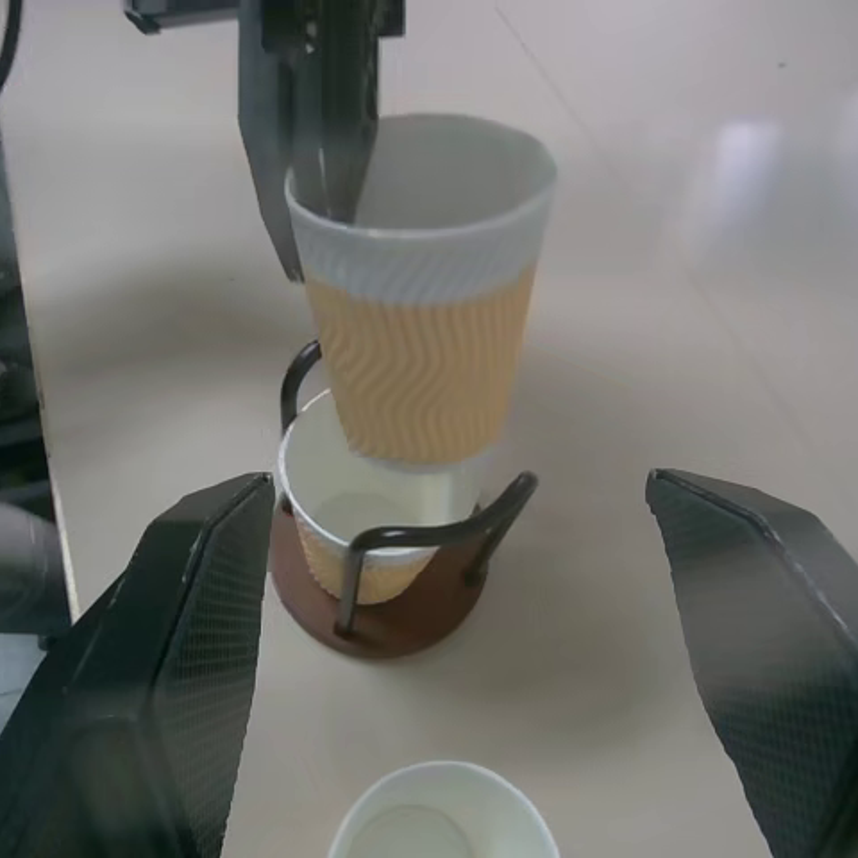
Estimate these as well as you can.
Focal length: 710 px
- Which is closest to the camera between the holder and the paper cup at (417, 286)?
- The paper cup.
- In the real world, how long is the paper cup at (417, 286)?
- 9.8 cm.
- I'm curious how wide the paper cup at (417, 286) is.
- 5.8 cm.
